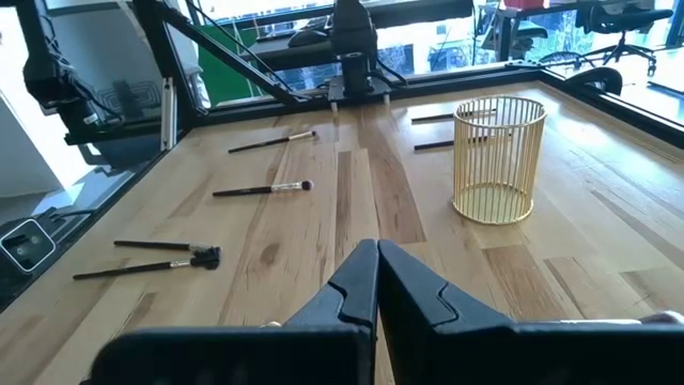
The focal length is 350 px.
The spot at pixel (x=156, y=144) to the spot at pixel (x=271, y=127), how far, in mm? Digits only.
237
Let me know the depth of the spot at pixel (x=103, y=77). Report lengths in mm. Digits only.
1548
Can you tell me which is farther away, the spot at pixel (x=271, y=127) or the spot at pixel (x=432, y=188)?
spot at pixel (x=271, y=127)
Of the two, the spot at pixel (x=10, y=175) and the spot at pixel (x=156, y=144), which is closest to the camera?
spot at pixel (x=156, y=144)
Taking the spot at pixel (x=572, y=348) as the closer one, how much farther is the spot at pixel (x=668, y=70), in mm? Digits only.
3159
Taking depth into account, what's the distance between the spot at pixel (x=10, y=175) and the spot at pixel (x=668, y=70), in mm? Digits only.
5342
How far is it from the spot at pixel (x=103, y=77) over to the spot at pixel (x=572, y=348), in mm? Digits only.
1970
